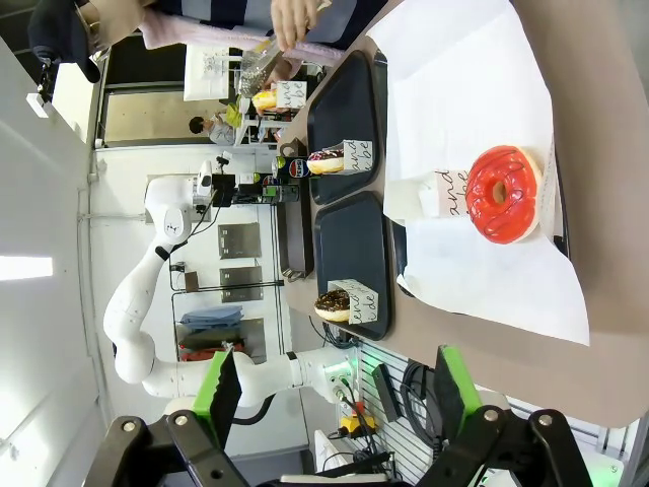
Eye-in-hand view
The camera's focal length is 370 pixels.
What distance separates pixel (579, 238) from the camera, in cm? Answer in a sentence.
Seen from the camera, pixel (579, 238) lies at a depth of 28.5cm.
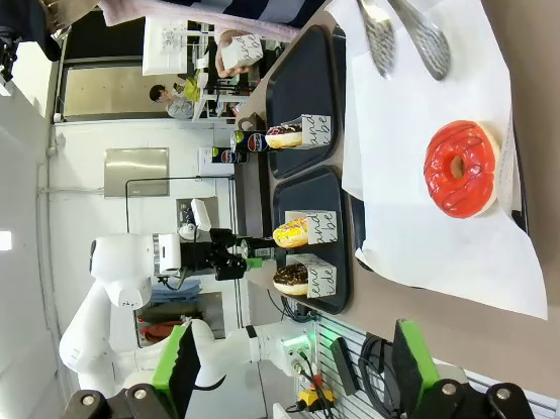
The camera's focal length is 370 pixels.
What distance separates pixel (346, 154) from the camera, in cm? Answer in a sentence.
Seen from the camera, pixel (346, 154) lies at a depth of 51.7cm.
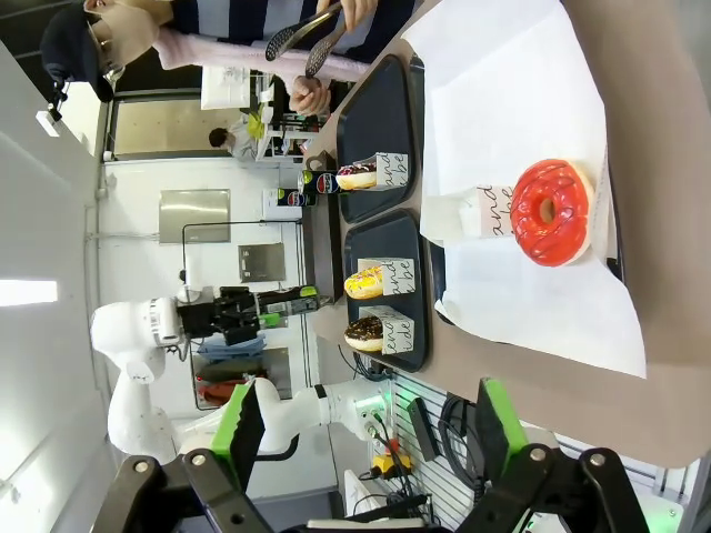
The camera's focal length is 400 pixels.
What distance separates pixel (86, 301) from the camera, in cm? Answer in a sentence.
Seen from the camera, pixel (86, 301) lies at a depth of 288.3cm.
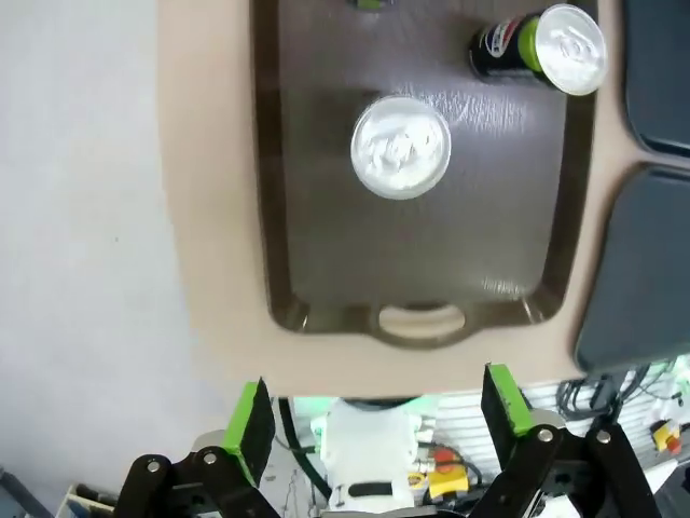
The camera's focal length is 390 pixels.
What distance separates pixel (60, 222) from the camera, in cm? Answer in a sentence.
Seen from the camera, pixel (60, 222) lies at a depth of 32.4cm.
